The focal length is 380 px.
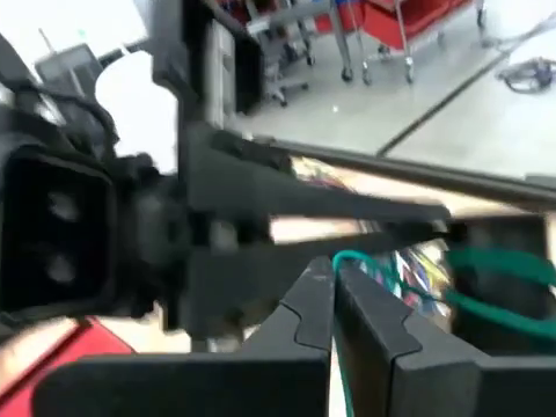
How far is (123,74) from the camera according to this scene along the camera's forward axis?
1642mm

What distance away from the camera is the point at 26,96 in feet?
0.54

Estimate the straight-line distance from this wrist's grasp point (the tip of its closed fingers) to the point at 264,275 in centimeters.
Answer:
2.3

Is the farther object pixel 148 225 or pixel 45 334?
pixel 45 334

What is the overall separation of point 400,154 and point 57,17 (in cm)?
311.2

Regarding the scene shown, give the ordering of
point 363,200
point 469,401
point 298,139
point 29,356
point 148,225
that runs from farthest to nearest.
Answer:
point 298,139, point 29,356, point 148,225, point 363,200, point 469,401

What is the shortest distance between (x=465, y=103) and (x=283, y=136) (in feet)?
4.24

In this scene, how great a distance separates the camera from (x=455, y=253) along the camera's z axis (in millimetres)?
102

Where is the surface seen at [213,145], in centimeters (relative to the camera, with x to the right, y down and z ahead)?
(-2.1, -2.1, 12.5)

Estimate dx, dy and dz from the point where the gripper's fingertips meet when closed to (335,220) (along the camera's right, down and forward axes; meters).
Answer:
(0.000, -0.015, 0.004)

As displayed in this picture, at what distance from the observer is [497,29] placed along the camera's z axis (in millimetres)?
2999

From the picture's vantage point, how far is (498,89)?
217.7 centimetres

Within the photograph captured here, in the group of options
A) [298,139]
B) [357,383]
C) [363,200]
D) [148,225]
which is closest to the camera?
[357,383]

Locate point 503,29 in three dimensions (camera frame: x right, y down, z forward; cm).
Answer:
(184.2, -146.5, 294.3)

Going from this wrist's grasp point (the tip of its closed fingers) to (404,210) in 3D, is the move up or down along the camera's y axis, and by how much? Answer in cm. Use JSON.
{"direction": "up", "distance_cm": 1.9}

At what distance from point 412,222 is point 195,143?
0.234 feet

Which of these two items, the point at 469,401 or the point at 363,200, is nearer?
the point at 469,401

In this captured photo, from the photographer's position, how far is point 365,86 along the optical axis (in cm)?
310.0

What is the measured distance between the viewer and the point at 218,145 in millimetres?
127

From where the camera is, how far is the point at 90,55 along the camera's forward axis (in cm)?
346.9

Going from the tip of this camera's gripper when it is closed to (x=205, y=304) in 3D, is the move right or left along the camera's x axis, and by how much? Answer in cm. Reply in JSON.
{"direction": "left", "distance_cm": 3.9}

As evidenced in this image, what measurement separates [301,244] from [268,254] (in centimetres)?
1.1

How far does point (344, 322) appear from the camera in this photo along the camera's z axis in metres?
0.09

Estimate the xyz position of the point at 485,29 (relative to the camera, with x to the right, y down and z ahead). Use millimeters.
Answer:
(1793, -1545, 3115)

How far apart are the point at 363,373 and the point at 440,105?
8.315 ft

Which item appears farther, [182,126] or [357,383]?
[182,126]

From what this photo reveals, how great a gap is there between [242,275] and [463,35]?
383.0cm
